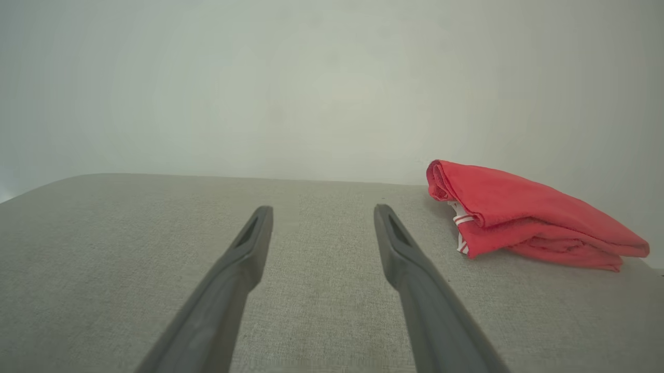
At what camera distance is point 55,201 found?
1.306ft

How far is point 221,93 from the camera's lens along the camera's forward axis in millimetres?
601

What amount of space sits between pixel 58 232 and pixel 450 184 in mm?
521

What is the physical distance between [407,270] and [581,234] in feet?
0.973

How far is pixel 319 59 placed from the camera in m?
0.548

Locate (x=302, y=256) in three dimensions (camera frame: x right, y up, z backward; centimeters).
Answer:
(-3.4, -5.5, -27.9)

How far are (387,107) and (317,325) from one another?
19.88 inches

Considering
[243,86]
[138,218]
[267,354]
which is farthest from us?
[243,86]

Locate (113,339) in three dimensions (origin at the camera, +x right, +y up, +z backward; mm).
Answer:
(-180, -109, -201)

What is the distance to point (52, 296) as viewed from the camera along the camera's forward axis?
0.761ft

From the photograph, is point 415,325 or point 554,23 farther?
point 554,23

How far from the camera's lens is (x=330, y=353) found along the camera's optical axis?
193 millimetres

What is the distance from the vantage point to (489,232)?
276 millimetres

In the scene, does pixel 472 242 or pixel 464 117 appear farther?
pixel 464 117

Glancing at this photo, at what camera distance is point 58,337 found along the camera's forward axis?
0.200 meters

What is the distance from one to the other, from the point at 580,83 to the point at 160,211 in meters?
0.824

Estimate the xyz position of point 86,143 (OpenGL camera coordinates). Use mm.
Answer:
(-697, 179, -696)

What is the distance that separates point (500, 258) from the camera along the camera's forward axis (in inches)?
11.11

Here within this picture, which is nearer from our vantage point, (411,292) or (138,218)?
(411,292)

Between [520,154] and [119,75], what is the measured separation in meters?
0.984

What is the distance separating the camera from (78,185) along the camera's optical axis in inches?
18.12

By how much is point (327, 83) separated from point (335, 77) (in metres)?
0.022

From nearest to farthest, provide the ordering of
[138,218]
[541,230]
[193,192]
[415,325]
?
[415,325], [541,230], [138,218], [193,192]
